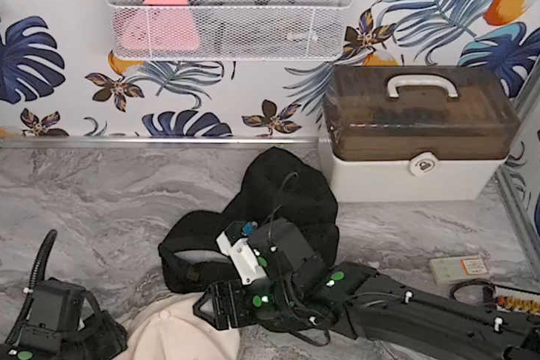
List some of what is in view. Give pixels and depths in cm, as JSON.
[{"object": "brown lid storage box", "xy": [412, 133], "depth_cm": 102.2}, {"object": "pink triangle card", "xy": [165, 18], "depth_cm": 93.7}]
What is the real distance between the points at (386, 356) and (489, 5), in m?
0.657
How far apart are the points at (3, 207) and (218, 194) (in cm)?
44.3
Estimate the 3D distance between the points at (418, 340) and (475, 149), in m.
0.597
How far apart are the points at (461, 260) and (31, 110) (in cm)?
93.9
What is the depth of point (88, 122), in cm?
125.0
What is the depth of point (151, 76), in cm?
114.6
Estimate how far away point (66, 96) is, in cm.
118.2
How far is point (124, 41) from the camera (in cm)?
92.1
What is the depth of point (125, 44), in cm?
92.3
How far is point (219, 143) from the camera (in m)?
1.273
